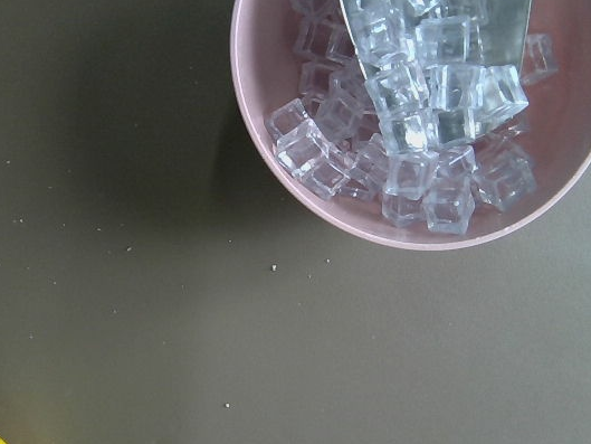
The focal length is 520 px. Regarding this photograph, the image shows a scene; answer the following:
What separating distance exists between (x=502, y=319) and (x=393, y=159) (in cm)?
16.5

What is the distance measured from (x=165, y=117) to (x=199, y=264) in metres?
0.102

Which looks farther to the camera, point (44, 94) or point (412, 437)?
point (412, 437)

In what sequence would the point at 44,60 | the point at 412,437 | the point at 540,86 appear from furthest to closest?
1. the point at 412,437
2. the point at 44,60
3. the point at 540,86

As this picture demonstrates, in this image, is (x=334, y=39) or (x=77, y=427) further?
(x=77, y=427)

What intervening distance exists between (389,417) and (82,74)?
318 mm

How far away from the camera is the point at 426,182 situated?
11.29 inches

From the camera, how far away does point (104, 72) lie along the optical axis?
34.5cm

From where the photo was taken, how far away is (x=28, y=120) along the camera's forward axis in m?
0.341

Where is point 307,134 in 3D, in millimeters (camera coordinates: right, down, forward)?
(7, -49, 289)

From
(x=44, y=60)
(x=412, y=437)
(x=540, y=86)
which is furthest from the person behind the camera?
(x=412, y=437)

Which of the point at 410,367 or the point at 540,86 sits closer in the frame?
the point at 540,86

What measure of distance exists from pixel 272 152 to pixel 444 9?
0.374 feet

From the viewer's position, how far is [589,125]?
280 mm

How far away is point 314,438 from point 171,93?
260 mm

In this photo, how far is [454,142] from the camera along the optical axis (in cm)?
28.8

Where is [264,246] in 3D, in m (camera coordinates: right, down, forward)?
(-0.022, 0.017, 0.357)

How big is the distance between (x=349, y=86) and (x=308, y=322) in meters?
0.162

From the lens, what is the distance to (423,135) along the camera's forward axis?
11.12 inches

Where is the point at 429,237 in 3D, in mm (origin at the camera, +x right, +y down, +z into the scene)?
(71, 8, 276)

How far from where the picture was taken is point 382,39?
26.9 centimetres

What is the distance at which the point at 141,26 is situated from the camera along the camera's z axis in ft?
1.134

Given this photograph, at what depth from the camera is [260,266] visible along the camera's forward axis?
0.357 metres
